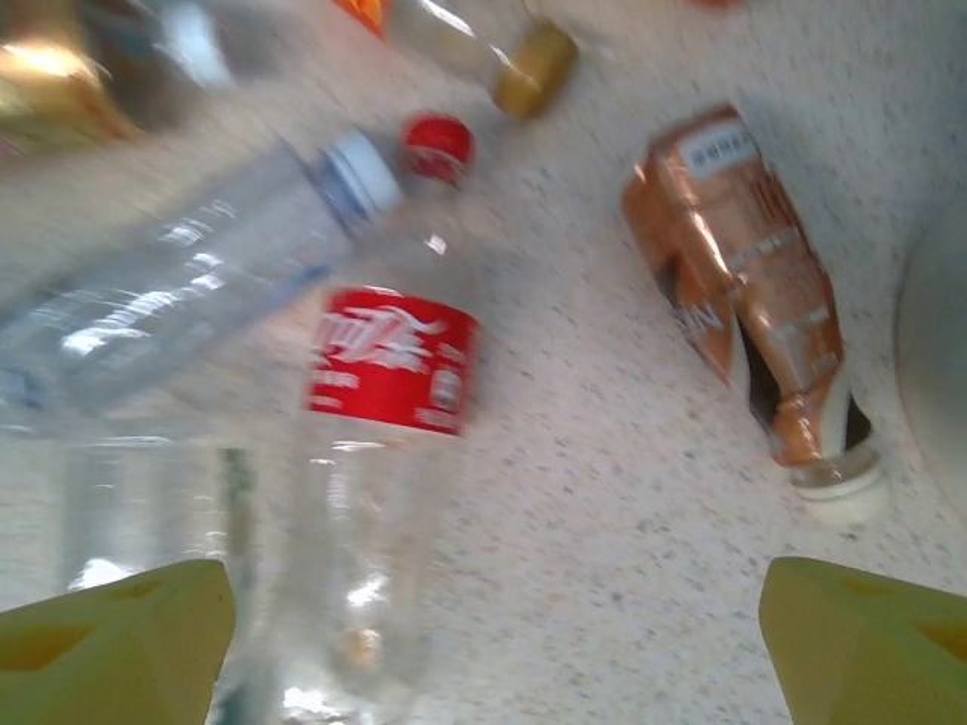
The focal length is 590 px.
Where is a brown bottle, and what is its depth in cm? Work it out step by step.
Pixel: (748, 302)
Endpoints: (667, 130), (862, 519)
Span in pixels = √((862 − 667)² + (519 − 130)²) = 435 px
Actual span ≈ 16.3 cm
Depth = focal length × actual span / span in pixels = 590 × 16.3 / 435 = 22.1 cm
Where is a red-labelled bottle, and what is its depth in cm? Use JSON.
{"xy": [386, 453], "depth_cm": 26.1}
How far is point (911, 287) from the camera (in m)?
0.253
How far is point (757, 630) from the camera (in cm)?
24.3
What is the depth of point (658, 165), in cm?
21.5
